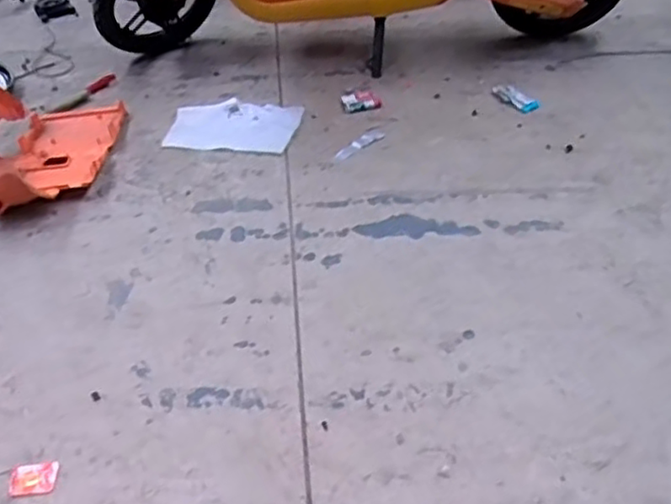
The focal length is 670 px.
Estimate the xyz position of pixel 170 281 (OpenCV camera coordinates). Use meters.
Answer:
(-0.325, 0.059, 1.322)

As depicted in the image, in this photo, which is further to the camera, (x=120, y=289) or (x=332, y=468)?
(x=120, y=289)

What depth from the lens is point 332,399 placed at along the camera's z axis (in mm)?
1076

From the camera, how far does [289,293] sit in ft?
4.16

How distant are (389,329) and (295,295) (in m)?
0.20

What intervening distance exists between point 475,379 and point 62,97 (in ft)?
5.20

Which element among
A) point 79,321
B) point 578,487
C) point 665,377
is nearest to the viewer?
point 578,487

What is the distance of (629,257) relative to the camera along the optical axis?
4.356 feet

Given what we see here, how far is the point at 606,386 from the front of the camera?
3.532 feet

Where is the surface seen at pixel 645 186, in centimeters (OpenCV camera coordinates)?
(69.0, -14.5, 150.2)

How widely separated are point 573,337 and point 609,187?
0.49 meters

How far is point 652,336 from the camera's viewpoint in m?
1.17

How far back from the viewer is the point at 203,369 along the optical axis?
1141 millimetres

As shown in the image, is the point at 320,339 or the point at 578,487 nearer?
the point at 578,487

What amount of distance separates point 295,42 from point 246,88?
13.86 inches

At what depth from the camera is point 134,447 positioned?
1031 millimetres

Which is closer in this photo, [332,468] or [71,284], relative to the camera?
[332,468]

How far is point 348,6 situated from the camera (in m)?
1.93

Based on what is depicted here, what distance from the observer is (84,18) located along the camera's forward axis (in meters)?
2.54

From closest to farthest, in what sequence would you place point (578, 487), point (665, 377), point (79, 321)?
point (578, 487) < point (665, 377) < point (79, 321)

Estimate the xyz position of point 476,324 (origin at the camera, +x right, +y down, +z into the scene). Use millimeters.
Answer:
(246, 127, 1177)

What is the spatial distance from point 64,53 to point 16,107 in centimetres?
58.5

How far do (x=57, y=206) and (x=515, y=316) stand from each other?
1058mm
